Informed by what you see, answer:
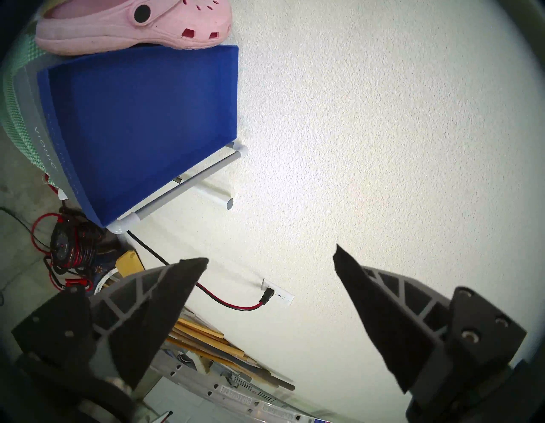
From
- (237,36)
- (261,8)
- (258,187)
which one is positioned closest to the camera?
(261,8)

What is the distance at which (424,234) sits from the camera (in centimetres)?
35.8

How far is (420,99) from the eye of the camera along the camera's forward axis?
0.265 meters

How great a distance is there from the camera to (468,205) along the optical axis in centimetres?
29.6

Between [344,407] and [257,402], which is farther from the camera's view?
[257,402]

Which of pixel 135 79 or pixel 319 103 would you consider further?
pixel 319 103

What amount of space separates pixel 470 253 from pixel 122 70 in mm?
595

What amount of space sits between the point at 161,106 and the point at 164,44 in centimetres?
8.6

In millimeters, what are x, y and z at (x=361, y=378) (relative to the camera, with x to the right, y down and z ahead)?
(377, 703, 731)

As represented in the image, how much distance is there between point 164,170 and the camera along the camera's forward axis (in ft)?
0.985

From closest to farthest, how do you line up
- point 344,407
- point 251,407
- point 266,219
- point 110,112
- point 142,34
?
point 142,34 < point 110,112 < point 266,219 < point 344,407 < point 251,407

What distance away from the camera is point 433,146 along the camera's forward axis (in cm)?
28.6

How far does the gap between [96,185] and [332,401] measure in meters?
1.563

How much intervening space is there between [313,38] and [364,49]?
81 millimetres

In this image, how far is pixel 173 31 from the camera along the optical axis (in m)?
0.169

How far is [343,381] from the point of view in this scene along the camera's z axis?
813mm

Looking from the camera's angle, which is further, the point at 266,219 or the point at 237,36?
the point at 266,219

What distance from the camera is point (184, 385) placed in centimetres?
127.2

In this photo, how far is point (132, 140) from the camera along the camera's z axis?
23.2cm

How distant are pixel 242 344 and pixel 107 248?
106.7 centimetres

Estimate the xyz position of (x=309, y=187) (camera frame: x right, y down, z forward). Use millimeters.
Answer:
(83, -41, 428)

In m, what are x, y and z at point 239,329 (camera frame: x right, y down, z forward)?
(-0.153, 0.631, 1.021)

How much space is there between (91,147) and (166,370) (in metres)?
1.798
